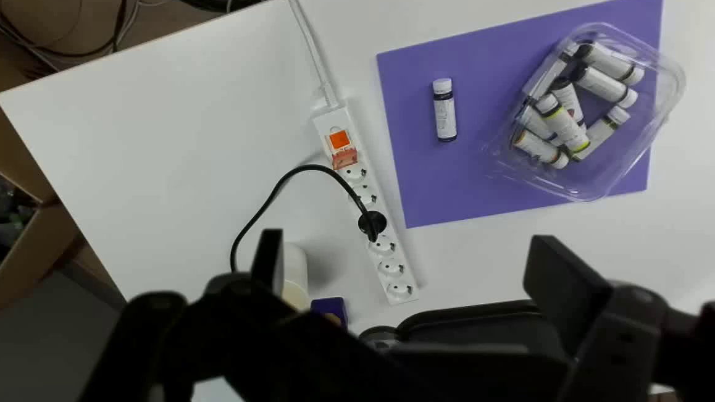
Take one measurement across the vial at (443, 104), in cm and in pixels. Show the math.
Actual size ≈ 8.0 cm
Edges: (441, 78), (447, 141)
Size in pixels = √((447 - 441)² + (141 - 78)²) = 63 px
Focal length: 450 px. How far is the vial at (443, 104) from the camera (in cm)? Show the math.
Depth = focal length × actual size / size in pixels = 450 × 8.0 / 63 = 57.1 cm
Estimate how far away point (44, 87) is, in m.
0.610
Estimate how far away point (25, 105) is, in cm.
62.3
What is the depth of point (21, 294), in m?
1.497
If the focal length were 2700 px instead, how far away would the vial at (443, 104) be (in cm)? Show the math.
Depth = focal length × actual size / size in pixels = 2700 × 8.0 / 63 = 342.9 cm
